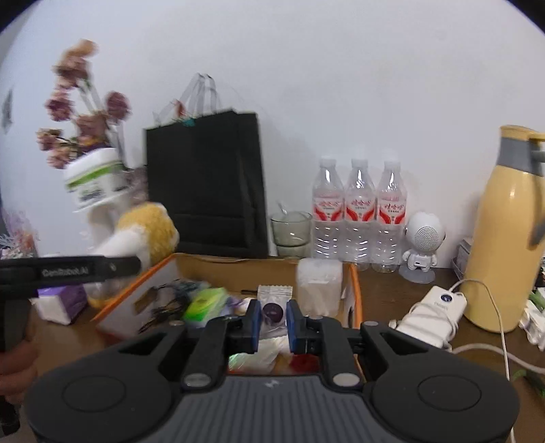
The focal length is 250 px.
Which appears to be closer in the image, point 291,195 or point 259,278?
point 259,278

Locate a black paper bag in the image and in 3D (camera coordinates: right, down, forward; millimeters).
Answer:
[208,184], at (-124, -116, 463)

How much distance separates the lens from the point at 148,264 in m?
0.219

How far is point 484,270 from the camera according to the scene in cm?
28.2

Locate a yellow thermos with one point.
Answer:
(504, 239)

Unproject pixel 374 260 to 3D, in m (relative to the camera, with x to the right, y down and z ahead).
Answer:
(0.213, 0.031, 0.504)

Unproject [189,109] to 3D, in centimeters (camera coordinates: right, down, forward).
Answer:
(-19.5, -31.5, 50.2)

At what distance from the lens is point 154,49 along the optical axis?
1.531 feet

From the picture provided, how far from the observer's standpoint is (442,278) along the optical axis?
1.451ft

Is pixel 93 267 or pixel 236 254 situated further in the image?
pixel 236 254

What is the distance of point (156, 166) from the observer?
491 mm

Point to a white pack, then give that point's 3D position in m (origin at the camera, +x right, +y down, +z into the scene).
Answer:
(318,286), at (0.063, 0.057, 0.347)

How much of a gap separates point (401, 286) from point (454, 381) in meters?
0.438

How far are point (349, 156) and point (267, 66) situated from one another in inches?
10.14

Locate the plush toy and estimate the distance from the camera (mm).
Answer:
[143,235], 218 mm

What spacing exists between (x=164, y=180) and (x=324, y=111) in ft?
1.184

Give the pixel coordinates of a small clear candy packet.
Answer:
(273, 307)

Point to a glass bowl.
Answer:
(290, 228)

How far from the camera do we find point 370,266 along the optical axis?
0.515 m

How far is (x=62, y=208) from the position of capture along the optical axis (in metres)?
0.868

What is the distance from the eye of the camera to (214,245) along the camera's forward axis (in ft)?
1.676

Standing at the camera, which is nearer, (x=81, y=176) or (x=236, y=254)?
(x=81, y=176)

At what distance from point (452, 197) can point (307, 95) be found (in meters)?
0.362
